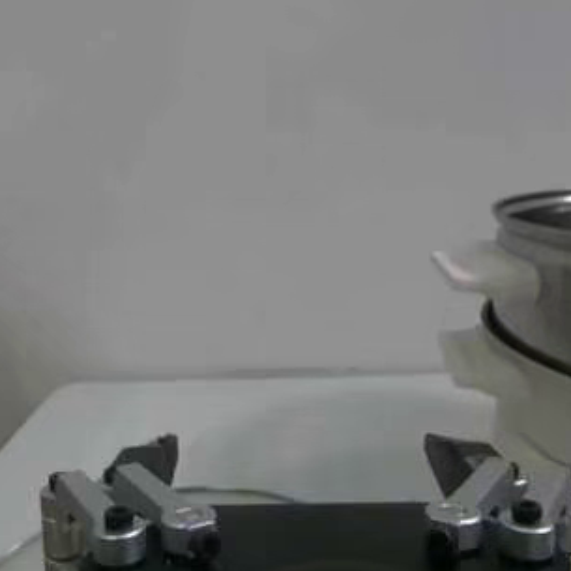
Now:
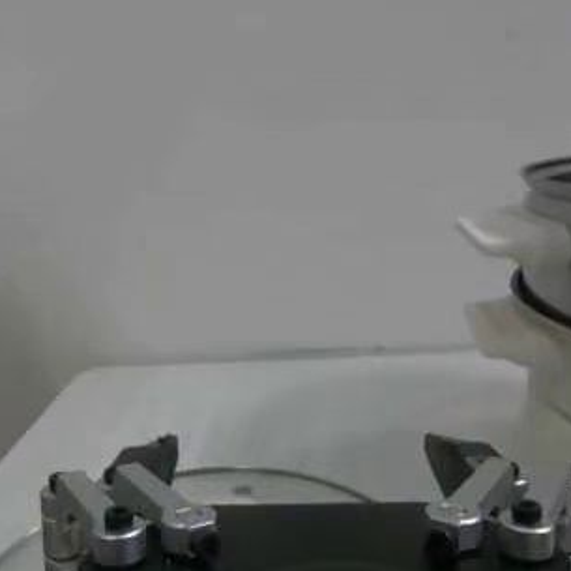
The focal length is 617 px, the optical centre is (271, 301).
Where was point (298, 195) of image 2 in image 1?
[278, 217]
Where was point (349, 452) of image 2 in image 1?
[324, 472]
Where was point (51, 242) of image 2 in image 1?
[31, 258]
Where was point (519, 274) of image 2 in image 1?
[489, 306]
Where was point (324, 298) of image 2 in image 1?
[302, 318]
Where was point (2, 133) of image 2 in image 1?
out of view
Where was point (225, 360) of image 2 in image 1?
[203, 378]
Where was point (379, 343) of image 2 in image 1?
[355, 363]
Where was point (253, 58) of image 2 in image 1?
[237, 83]
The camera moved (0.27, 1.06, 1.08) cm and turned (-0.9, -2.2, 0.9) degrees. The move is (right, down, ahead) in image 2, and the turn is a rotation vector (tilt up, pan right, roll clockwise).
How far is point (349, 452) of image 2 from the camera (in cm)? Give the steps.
Same point in image 1: (324, 472)
Lens distortion: small
Without the rotation = (324, 472) rotated by (0.9, 2.2, -0.9) degrees = (350, 461)
Parallax in y = 461 - 452 = 9 px, too small to triangulate
Estimated depth ~ 49.6 cm
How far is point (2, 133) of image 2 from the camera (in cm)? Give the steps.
Same point in image 1: out of view, so can't triangulate
Estimated depth ~ 65.5 cm
